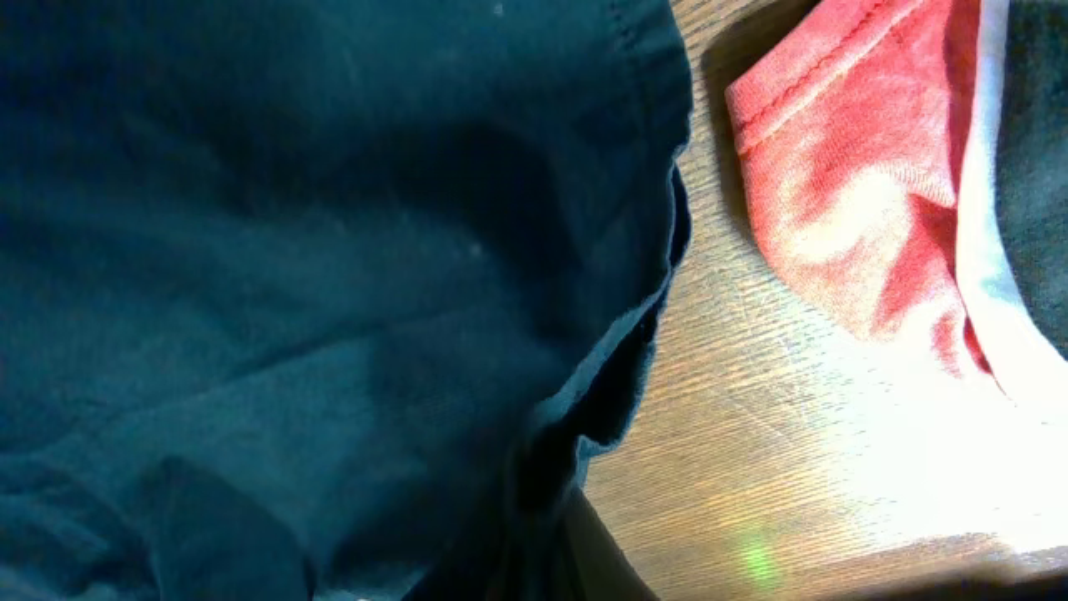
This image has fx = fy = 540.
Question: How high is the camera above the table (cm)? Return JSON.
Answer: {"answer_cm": 13.9}

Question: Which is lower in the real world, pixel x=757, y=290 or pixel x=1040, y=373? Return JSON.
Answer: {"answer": "pixel x=757, y=290"}

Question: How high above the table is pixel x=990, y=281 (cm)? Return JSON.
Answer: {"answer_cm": 1.6}

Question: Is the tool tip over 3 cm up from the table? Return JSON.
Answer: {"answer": true}

